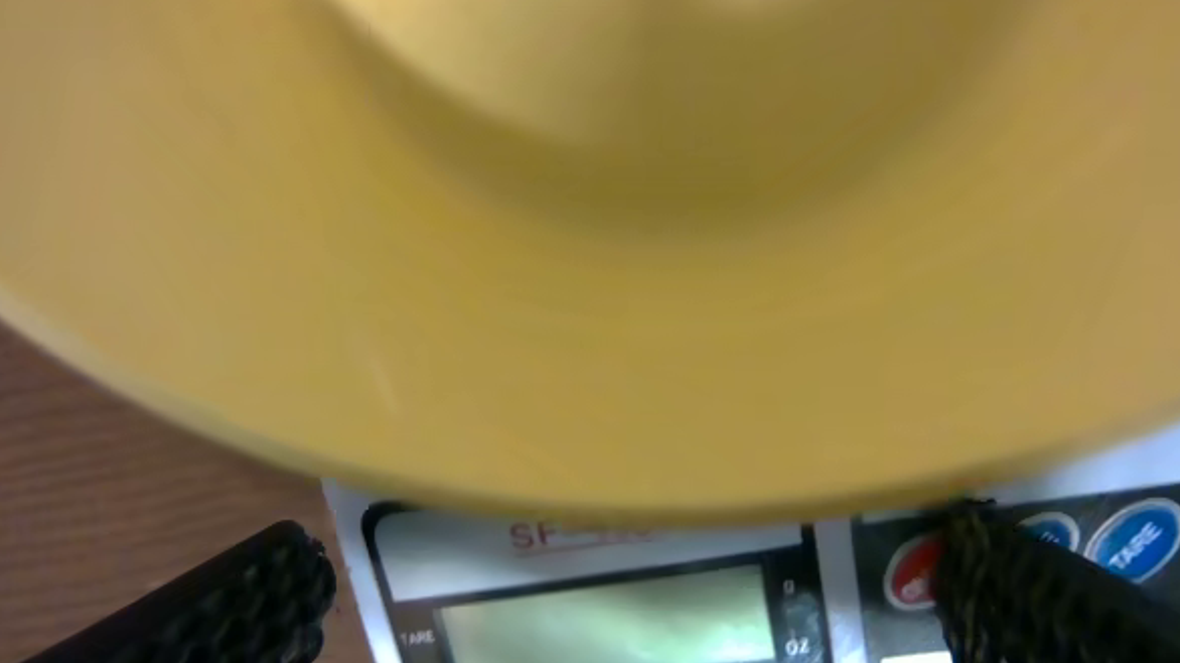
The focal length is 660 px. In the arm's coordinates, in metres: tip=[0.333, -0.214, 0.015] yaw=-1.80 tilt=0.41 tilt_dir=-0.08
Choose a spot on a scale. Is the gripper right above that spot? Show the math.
Scale: pixel (609, 553)
Going straight down, the gripper lands at: (628, 545)
Gap right in the picture ≈ -0.003 m
Gap up in the picture ≈ -0.002 m
Picture right, in the arm's axes = (cos(yaw), sin(yaw)) = (cos(-1.80), sin(-1.80)) = (-0.227, -0.974)
Picture up, in the arm's axes = (-sin(yaw), cos(yaw)) = (0.974, -0.227)
Move = gap right × picture right + gap up × picture up = -0.003 × (-0.227, -0.974) + (-0.002) × (0.974, -0.227) = (-0.001, 0.003) m
Goal = tip + move = (0.333, -0.214) + (-0.001, 0.003) = (0.332, -0.211) m
Length of the move = √((-0.001)² + 0.003²) = 0.003 m
Lined up (within 0.02 m)? 0.003 < 0.02, so yes
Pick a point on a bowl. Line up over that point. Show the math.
Bowl: pixel (627, 264)
Going straight down, the gripper lands at: (628, 545)
Gap right in the picture ≈ 0.002 m
Gap up in the picture ≈ 0.041 m
Picture right, in the arm's axes = (cos(yaw), sin(yaw)) = (cos(-1.80), sin(-1.80)) = (-0.227, -0.974)
Picture up, in the arm's axes = (-sin(yaw), cos(yaw)) = (0.974, -0.227)
Move = gap right × picture right + gap up × picture up = 0.002 × (-0.227, -0.974) + 0.041 × (0.974, -0.227) = (0.039, -0.011) m
Goal = tip + move = (0.333, -0.214) + (0.039, -0.011) = (0.372, -0.225) m
Length of the move = √(0.039² + (-0.011)²) = 0.041 m
Lined up before moving (within 0.02 m)? 0.041 ≥ 0.02, so no
